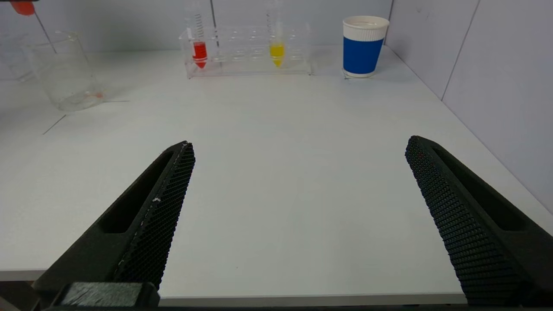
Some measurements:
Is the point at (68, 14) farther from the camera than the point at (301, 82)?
yes
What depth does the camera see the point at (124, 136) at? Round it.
15 inches
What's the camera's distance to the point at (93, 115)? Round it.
17 inches
